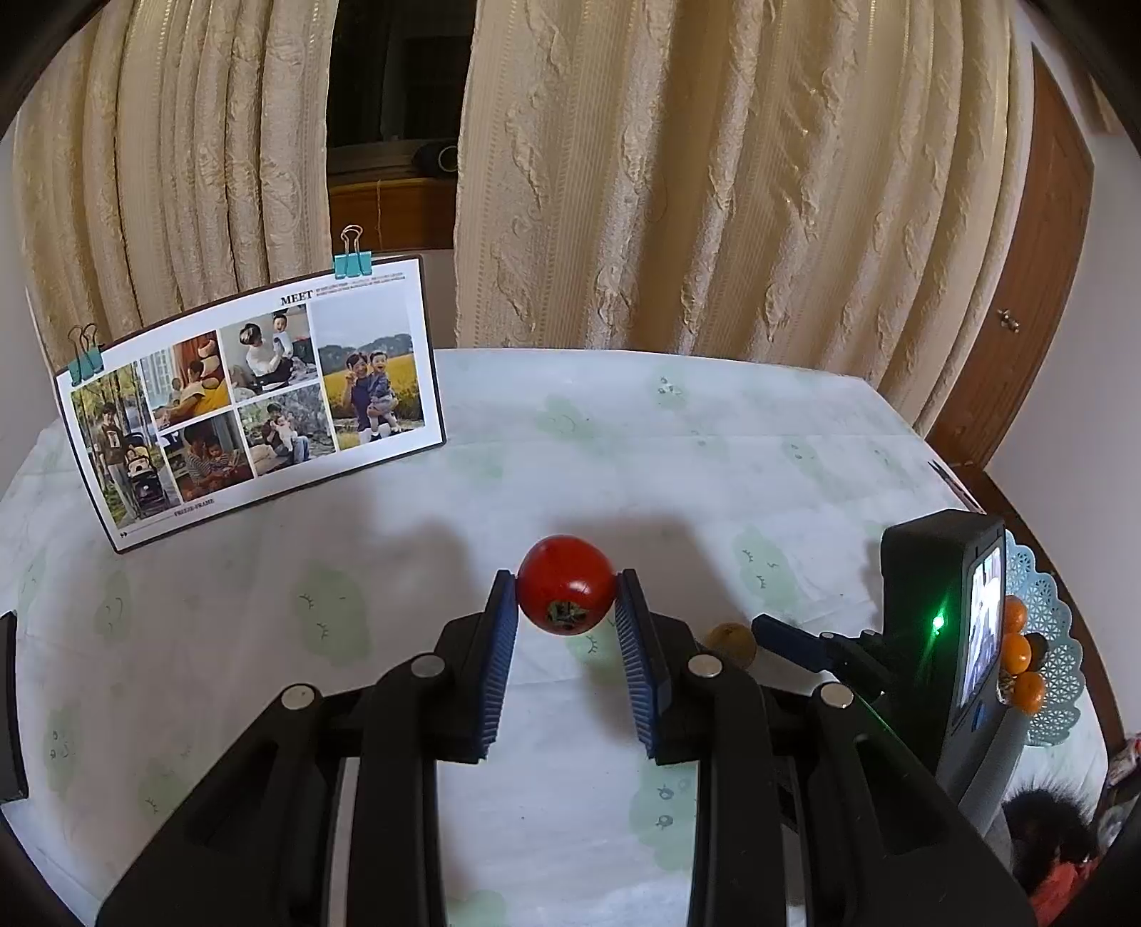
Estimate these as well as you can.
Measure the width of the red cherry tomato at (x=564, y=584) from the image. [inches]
Looks like 1.1 in.
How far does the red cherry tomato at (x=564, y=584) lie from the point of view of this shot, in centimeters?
Looks like 11.2 cm.
